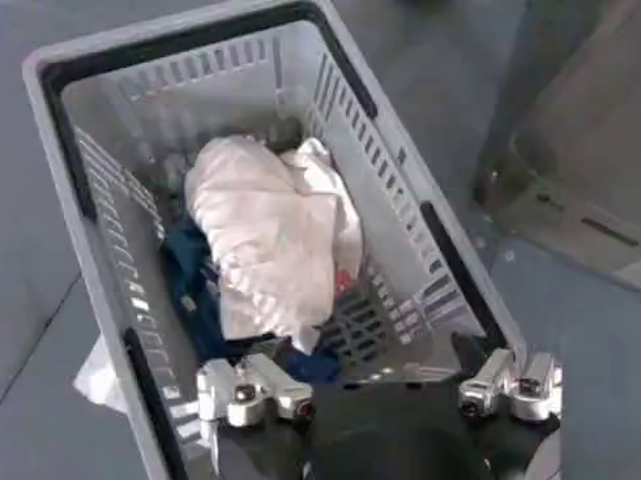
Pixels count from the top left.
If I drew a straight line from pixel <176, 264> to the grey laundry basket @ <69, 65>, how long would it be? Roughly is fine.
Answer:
23 cm.
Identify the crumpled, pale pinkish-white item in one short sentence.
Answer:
It is a crumpled piece of cloth.
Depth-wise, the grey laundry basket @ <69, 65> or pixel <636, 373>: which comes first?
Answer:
The grey laundry basket @ <69, 65>.
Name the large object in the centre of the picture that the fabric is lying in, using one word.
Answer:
Basket
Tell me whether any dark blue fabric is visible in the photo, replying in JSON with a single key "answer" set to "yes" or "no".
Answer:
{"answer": "yes"}
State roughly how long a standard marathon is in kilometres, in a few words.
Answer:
About 42 kilometres
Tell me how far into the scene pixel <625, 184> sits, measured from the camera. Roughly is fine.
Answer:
46 cm.
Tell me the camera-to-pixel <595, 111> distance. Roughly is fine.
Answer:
41 cm.
